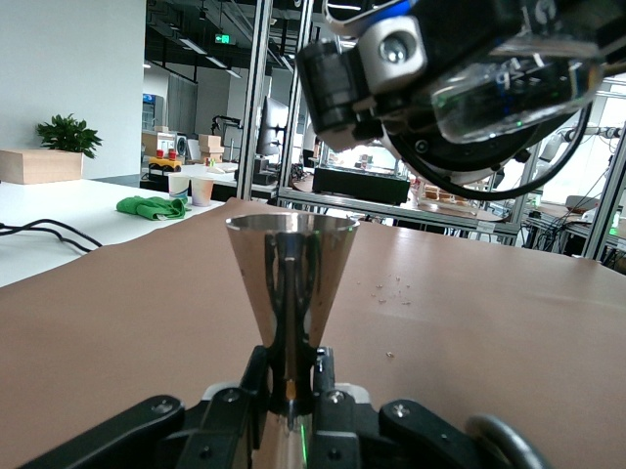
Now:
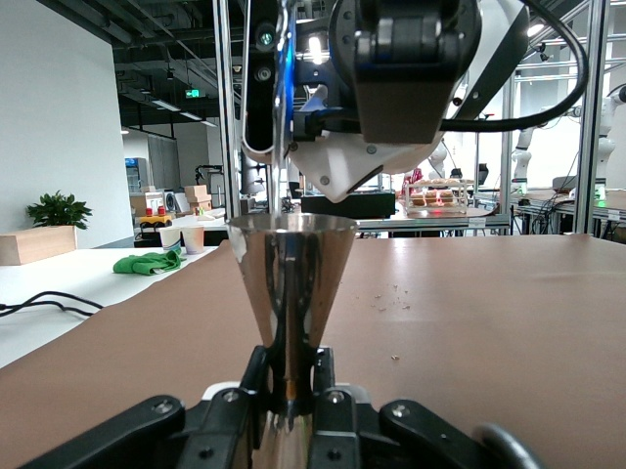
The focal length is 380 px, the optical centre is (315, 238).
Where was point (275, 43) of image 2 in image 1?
moved
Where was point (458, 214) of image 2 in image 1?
[468, 214]
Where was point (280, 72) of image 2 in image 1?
moved
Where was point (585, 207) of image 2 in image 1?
[600, 234]
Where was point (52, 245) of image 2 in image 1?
[58, 170]
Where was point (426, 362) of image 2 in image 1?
[421, 366]
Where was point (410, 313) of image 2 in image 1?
[410, 310]
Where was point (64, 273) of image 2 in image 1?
[66, 201]
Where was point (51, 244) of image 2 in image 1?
[57, 169]
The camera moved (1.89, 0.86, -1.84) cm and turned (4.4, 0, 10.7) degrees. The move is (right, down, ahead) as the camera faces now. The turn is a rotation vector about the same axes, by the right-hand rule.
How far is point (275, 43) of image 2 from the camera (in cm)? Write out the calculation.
Match in image 1: it moved, so can't triangulate
Depth ≈ 18.9 cm
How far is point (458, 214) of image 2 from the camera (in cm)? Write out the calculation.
Match in image 1: (468, 214)
Lens distortion: small
Without the rotation = (468, 214) rotated by (-4.4, 0, -10.7) degrees = (463, 215)
Parallax in x = 463 - 458 = 5 px, too small to triangulate
Depth ≈ 199.8 cm
